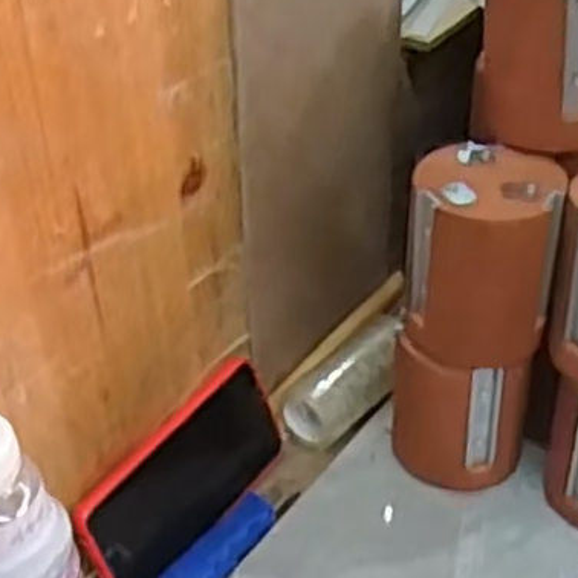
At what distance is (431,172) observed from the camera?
1.885ft

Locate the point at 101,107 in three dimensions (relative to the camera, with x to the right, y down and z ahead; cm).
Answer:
(-8.8, -8.5, 48.9)

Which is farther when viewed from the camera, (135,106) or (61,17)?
(135,106)

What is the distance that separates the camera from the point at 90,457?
1.886ft

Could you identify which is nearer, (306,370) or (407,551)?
(407,551)

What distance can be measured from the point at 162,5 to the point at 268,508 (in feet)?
1.009

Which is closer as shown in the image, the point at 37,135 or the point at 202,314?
the point at 37,135

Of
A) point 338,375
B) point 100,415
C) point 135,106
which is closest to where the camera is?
point 135,106

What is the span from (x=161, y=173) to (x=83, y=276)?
0.070 metres

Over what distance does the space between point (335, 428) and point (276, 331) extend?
0.252 ft

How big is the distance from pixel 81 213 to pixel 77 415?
4.53 inches

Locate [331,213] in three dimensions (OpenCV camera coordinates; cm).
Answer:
(2.8, -5.1, 71.8)

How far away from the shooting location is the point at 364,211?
754 mm

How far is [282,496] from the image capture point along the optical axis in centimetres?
65.8

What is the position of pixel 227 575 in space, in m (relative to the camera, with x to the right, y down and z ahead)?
(-0.036, 0.167, 0.603)

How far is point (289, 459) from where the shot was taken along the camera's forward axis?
698 millimetres

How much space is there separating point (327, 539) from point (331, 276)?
0.655 ft

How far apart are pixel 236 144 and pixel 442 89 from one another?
0.876 feet

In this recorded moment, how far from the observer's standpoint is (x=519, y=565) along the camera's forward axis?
60.9 cm

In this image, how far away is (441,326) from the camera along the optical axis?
1.922ft

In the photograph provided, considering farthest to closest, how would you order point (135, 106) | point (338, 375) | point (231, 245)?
point (338, 375)
point (231, 245)
point (135, 106)

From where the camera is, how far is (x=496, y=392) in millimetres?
620

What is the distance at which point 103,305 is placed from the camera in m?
0.539
